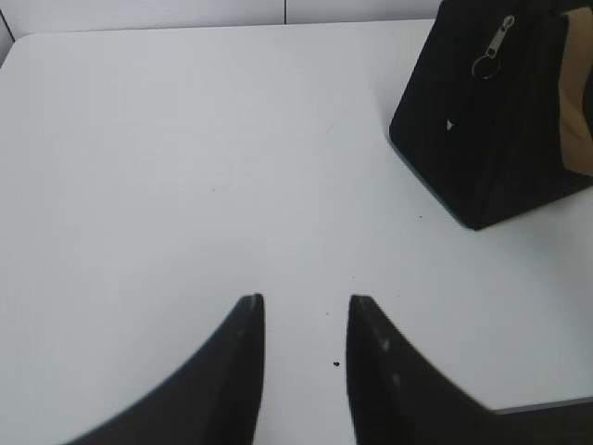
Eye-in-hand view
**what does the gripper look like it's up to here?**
maybe reaching toward a black item

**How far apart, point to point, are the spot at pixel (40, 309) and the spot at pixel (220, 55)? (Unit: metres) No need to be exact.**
Around 0.40 meters.

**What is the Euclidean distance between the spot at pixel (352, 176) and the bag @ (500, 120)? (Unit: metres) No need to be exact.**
Around 0.16 meters.

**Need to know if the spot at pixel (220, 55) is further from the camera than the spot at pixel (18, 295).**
Yep.

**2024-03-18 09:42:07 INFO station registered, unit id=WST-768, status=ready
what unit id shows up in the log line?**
the unit id in the log is WST-768.

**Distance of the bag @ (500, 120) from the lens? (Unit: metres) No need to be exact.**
Around 0.35 meters.

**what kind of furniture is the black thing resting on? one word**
table

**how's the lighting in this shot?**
bright and fairly even

